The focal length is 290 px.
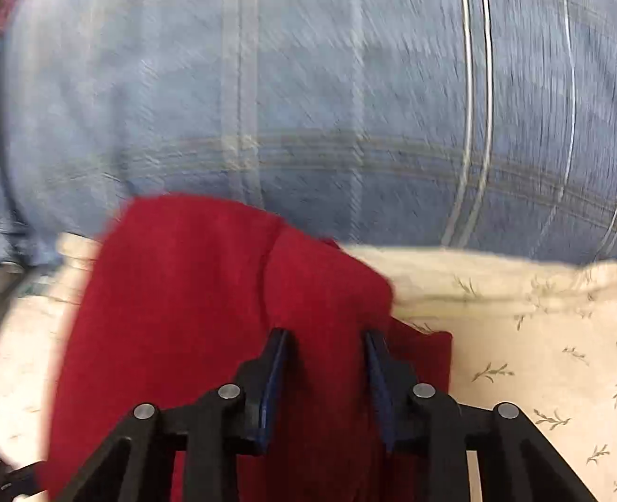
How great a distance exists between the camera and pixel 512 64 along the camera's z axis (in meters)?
0.10

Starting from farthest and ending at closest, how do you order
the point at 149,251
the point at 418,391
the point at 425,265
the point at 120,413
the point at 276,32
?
the point at 425,265 > the point at 149,251 > the point at 276,32 > the point at 120,413 > the point at 418,391

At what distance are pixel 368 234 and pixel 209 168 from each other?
0.11 m

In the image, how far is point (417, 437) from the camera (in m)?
0.06

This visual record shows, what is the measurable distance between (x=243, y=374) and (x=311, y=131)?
4.84 inches

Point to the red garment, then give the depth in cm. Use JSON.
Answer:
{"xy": [206, 315], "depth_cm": 12.4}

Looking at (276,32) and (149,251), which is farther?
(149,251)

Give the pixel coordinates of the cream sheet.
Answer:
(577, 362)

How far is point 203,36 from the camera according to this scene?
117 mm

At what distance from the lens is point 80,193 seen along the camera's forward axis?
18.7cm

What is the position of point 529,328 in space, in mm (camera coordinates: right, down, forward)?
(125, 44, 124)

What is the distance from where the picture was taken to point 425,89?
12.2cm

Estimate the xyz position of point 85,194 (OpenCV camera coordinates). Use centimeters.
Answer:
(-19.0, -4.9, 18.7)

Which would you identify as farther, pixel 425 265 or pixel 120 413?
pixel 425 265

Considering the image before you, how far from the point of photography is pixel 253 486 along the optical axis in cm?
7.4

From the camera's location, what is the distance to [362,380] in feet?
0.32

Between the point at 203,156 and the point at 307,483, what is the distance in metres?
0.17

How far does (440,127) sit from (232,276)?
131mm

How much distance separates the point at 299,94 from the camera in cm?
13.4
